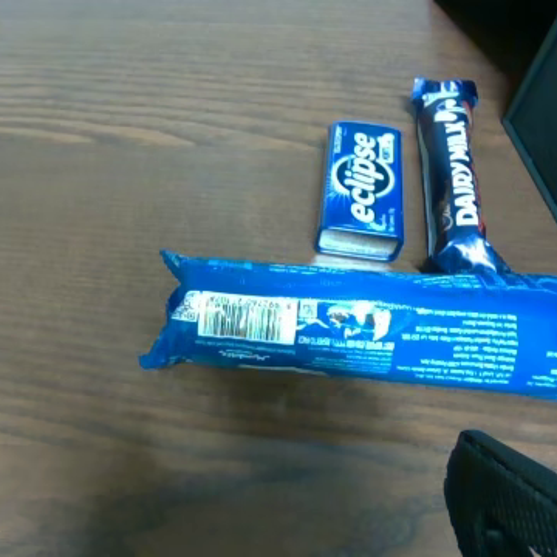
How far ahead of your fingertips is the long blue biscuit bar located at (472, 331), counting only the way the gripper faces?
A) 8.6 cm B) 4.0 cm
A)
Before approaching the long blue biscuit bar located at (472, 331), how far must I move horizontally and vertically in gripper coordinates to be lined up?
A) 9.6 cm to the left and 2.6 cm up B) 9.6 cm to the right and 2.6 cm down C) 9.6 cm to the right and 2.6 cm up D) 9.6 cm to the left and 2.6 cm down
B)
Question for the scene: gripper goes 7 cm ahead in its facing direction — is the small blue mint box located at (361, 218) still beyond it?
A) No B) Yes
B)
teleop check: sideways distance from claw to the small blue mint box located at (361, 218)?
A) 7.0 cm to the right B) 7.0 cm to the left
A)
